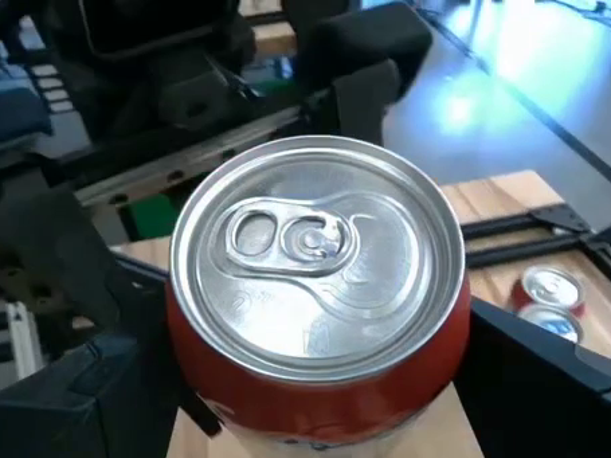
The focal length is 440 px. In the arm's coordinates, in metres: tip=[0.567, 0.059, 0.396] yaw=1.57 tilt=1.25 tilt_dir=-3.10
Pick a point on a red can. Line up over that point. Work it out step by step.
Red can: at (318, 310)
Spot straight below the gripper: (328, 313)
Error right in the picture ≈ -0.001 m
Error up in the picture ≈ -0.022 m
Picture right, in the arm's axes = (cos(yaw), sin(yaw)) = (cos(1.57), sin(1.57)) = (0.001, 1.000)
Picture up, in the arm's axes = (-sin(yaw), cos(yaw)) = (-1.000, 0.001)
Move = error right × picture right + error up × picture up = -0.001 × (0.001, 1.000) + (-0.022) × (-1.000, 0.001) = (0.022, -0.001) m
Target = tip + move = (0.567, 0.059) + (0.022, -0.001) = (0.589, 0.058) m
Length of the move = √(0.022² + (-0.001)²) = 0.022 m
Already lined up (within 0.02 m)? 0.022 ≥ 0.02, so no
